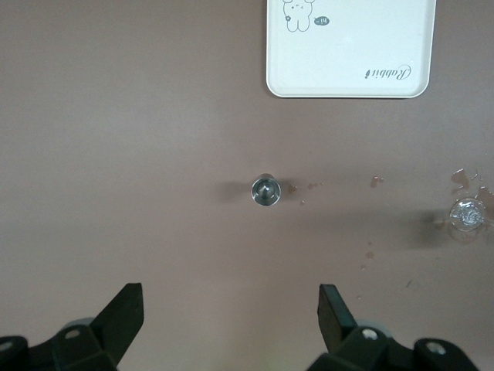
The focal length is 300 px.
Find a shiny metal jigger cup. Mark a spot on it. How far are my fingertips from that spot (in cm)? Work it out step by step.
Where the fingertips would meet: pixel (230, 302), depth ~ 16.4 cm
Shiny metal jigger cup: pixel (266, 189), depth ~ 54.4 cm
Ahead = object depth - fingertip depth = 54.4 - 16.4 = 38.0 cm
Right of the fingertips ~ 4.2 cm
Down from the fingertips ~ -6.1 cm
Straight-line distance = sqrt(ahead**2 + right**2 + down**2) = sqrt(38.0**2 + 4.2**2 + (-6.1)**2) = 38.7 cm
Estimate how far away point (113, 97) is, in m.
0.58
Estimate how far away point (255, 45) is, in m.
0.57
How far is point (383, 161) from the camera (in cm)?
59.6
